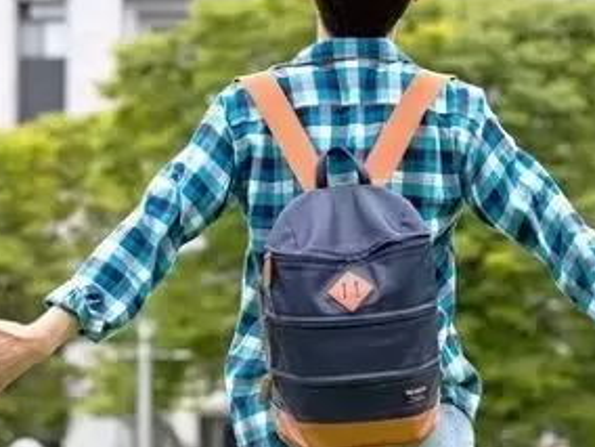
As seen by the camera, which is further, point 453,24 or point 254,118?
point 453,24

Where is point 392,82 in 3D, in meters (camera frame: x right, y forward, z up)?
(0.16, 5.66, 0.23)

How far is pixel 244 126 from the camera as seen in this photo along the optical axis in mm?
5618

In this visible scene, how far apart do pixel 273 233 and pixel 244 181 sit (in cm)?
24

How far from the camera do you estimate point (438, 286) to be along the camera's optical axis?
5545 millimetres

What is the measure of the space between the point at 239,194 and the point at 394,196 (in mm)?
336

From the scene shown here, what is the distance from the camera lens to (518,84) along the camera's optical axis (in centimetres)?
4837

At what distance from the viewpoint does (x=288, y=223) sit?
5435mm

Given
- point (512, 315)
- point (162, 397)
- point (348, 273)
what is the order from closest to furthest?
point (348, 273) < point (512, 315) < point (162, 397)

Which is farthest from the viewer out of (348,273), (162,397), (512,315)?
(162,397)

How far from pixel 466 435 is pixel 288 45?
4407cm

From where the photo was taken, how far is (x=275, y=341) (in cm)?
542

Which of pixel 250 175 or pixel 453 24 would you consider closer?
pixel 250 175

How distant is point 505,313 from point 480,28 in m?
5.51

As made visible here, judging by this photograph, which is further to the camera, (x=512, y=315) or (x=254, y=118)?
(x=512, y=315)

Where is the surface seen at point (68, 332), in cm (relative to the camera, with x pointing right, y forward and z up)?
(-36, 551, -17)

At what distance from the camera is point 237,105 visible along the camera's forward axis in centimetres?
563

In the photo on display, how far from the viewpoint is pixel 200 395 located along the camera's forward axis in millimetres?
58050

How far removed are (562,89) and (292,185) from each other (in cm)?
4253

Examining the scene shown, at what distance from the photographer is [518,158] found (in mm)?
5708

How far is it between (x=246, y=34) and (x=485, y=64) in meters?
3.59

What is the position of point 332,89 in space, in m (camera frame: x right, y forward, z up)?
(0.06, 5.65, 0.22)

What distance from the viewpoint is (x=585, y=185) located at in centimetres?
4809
